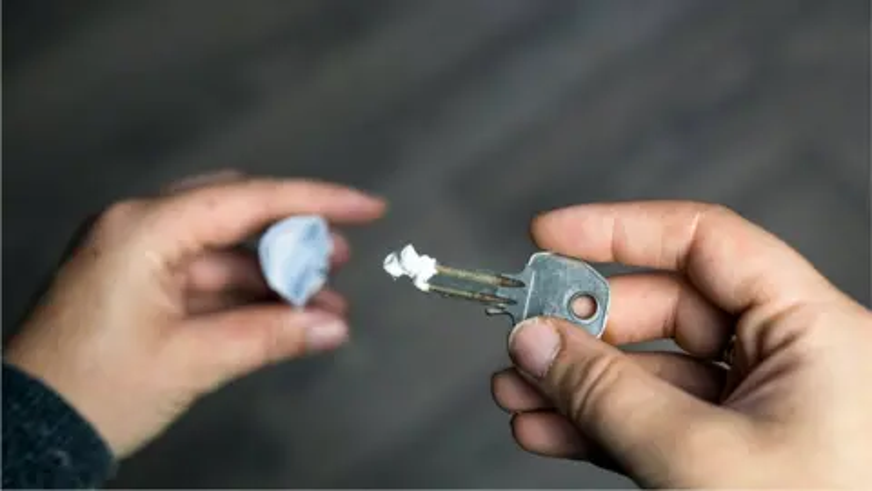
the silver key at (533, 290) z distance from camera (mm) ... 410
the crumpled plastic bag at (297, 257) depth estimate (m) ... 0.45
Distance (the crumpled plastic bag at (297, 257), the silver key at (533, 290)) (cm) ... 8
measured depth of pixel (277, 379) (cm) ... 56
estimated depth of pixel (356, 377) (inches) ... 22
